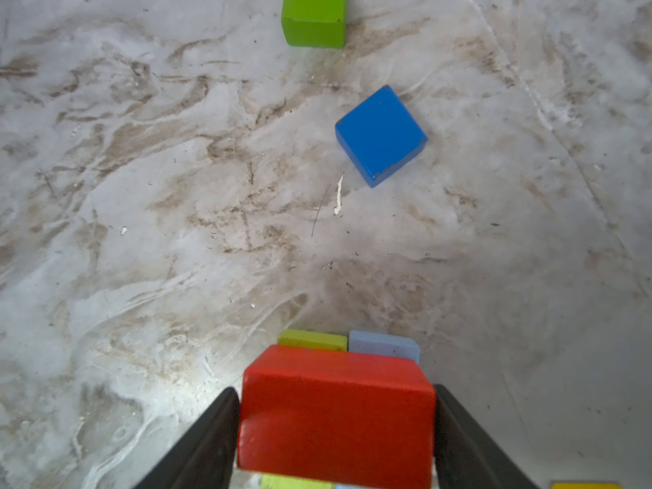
[request] Left or right: which way must the jaws travel to line up with the light-blue block at <385, 345>?
[1] right
[2] left
[reply] 1
[request] how much sideways and how much vertical for the gripper to target the green block at <312, 340>
[reply] Left by 0.008 m, then up by 0.000 m.
[request] find the forward offset of the green block at <312, 340> from the fingertips along the gripper's axis
[1] 0.026 m
[2] 0.050 m
[reply] 1
[request] Tell me the distance from the viewpoint to the red brick.
[1] 0.129 m
[2] 0.083 m
[reply] 2
[request] How far forward is the light-blue block at <385, 345>, measured from the fingertips along where the gripper points?
[1] 0.023 m
[2] 0.007 m
[3] 0.013 m
[reply] 1
